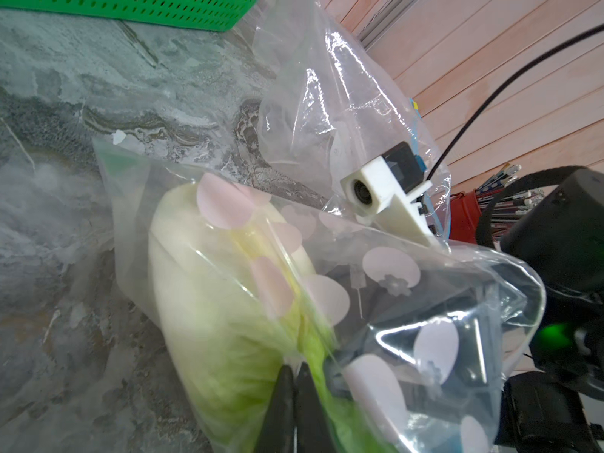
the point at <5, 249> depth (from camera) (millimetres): 120
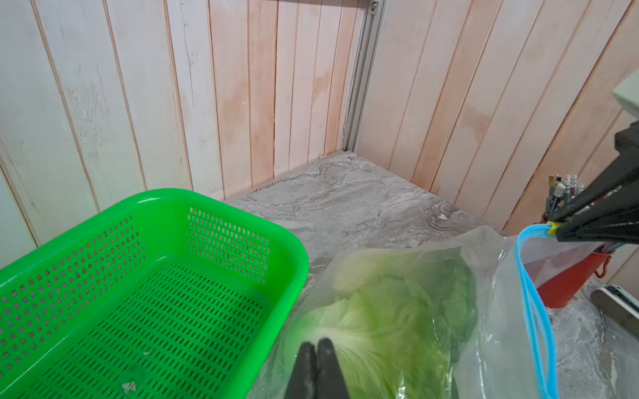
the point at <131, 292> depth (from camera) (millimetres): 393
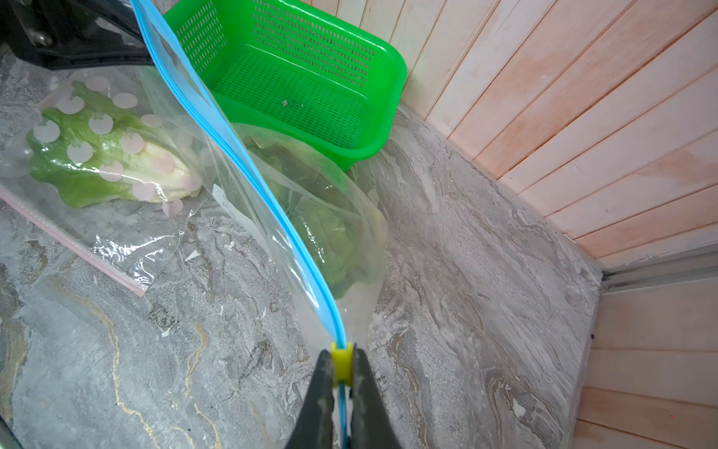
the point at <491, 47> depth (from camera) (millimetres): 422
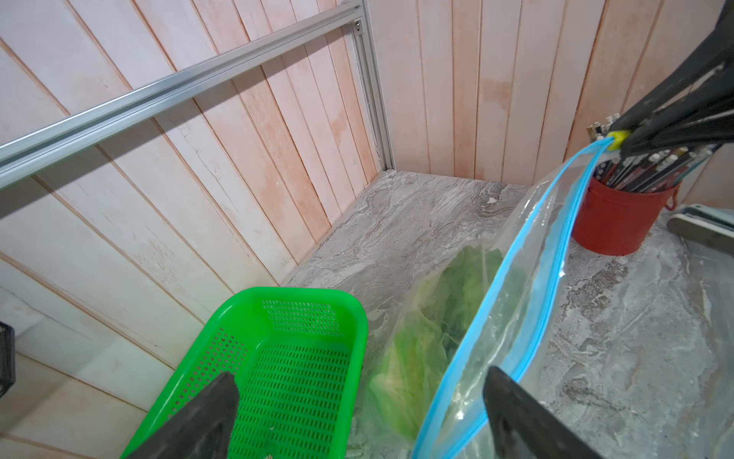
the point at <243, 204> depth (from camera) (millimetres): 478
